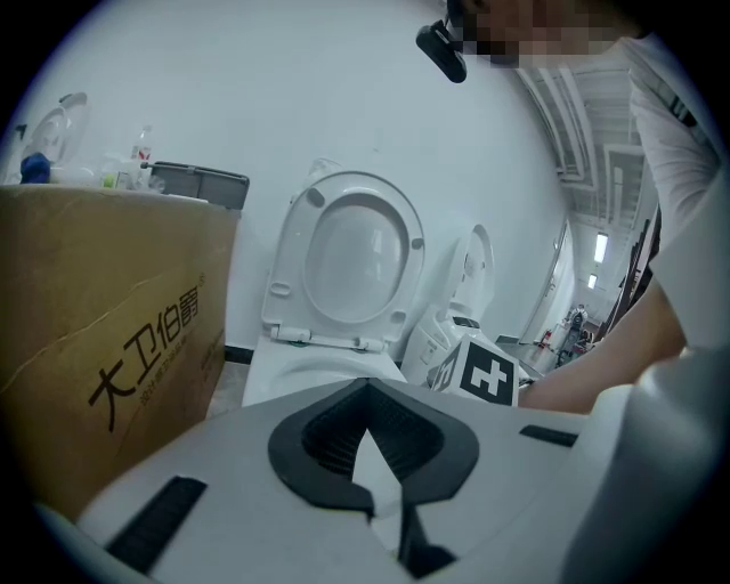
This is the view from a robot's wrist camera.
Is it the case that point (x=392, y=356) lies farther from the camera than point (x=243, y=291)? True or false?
true

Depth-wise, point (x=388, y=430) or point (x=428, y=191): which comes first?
point (x=388, y=430)

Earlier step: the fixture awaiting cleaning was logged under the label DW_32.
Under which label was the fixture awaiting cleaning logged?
The fixture awaiting cleaning was logged under the label DW_32.

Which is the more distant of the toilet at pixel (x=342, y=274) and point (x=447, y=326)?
point (x=447, y=326)

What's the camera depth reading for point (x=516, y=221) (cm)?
101.0 cm

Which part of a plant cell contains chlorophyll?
Chlorophyll is contained in the chloroplasts of a plant cell.

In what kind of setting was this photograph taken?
An indoor room with white walls

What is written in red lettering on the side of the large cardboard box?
The lettering on the side of the large cardboard box is black, not red, and it reads 大卫伯爵.

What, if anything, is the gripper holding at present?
The gripper does not appear to be holding anything.

